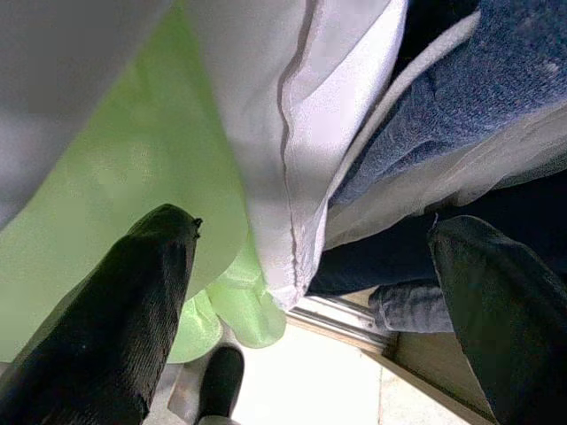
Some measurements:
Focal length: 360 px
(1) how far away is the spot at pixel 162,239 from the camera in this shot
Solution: 3.0 inches.
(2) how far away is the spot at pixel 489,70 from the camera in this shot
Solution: 3.2 inches.
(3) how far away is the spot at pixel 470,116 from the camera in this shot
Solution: 3.6 inches.
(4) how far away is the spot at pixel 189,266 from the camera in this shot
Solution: 3.9 inches.
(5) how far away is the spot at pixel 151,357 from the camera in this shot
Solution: 2.8 inches.
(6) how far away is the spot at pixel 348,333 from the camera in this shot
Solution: 30.4 inches.
